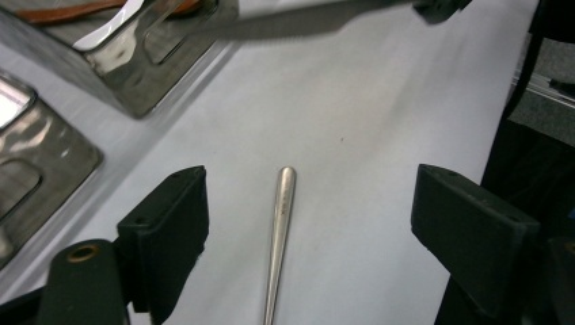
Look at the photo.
How far is the spot at (x=160, y=84) from me, looking through this camera? A rough figure will do. Answer: The spot at (x=160, y=84) sits about 236mm away.
What is the direct line distance between the spot at (x=308, y=126) and the spot at (x=274, y=75)? A rough figure will do. Answer: Estimated: 60mm.
Based on this photo, what's the distance between the spot at (x=349, y=215) and the spot at (x=110, y=122)? A rough figure will do. Answer: Close to 204mm.
How far back from the lens is the spot at (x=98, y=211)? A rough figure will do. Answer: I'd estimate 210mm.
How far is the spot at (x=98, y=211) away from the spot at (x=318, y=182)? A rough figure will do. Answer: Best guess: 161mm.
What's the range from the camera to the spot at (x=349, y=215)? A rough figure will do. Answer: 217mm, roughly.
camera to the spot at (x=110, y=122) distance pls
A rough figure will do. Answer: It's 239mm away.
Which of the spot at (x=318, y=182) or the spot at (x=274, y=75) is the shorter distance from the camera? Answer: That's the spot at (x=318, y=182).
